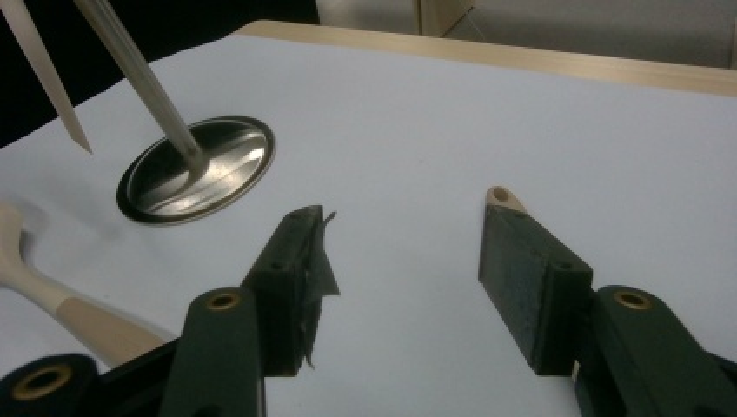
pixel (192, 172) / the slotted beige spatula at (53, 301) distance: 13.4 cm
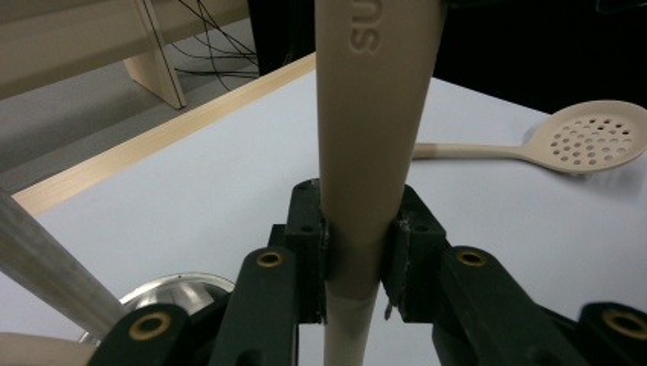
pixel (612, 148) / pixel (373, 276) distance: 37.6 cm
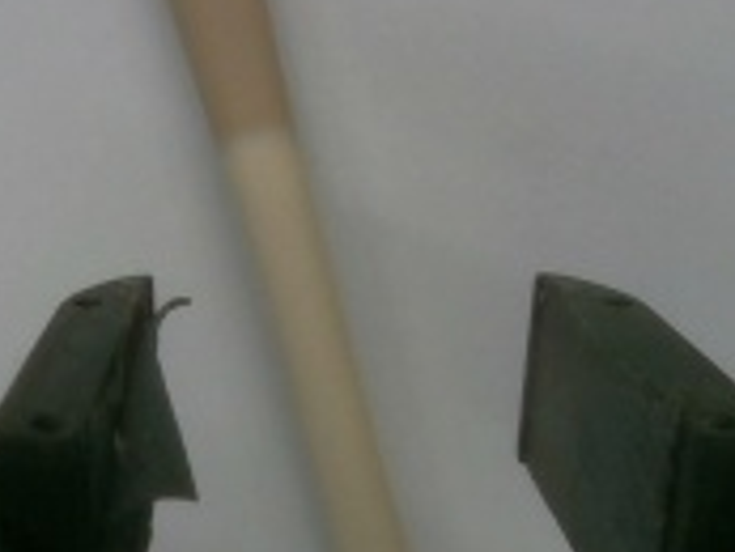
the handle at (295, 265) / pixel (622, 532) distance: 10.4 cm
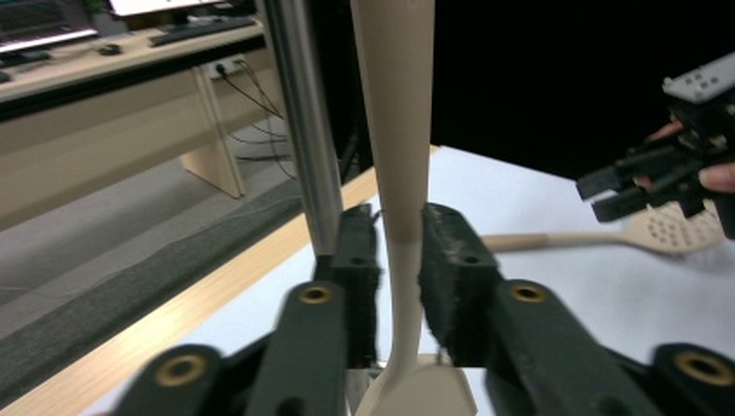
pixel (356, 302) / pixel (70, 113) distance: 156.0 cm
